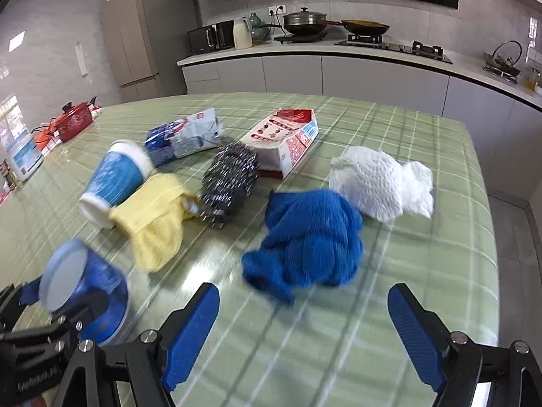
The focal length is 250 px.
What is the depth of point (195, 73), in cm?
163.9
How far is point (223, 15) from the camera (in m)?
1.621
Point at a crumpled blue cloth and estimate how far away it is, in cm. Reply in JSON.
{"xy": [308, 240], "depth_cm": 14.0}
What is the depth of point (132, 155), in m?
0.217
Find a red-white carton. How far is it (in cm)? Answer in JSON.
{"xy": [286, 140], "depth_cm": 22.8}
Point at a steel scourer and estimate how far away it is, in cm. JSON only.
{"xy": [230, 182], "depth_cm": 19.2}
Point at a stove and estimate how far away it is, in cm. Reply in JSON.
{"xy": [364, 40], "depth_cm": 122.7}
